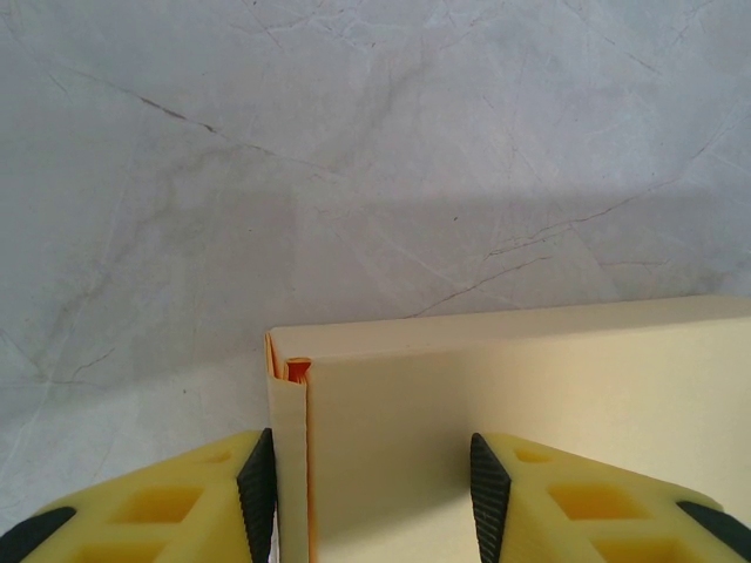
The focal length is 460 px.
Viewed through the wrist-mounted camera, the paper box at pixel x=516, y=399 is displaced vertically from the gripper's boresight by 6 millimetres up.
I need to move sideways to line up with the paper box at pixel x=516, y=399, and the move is 31 millimetres right.
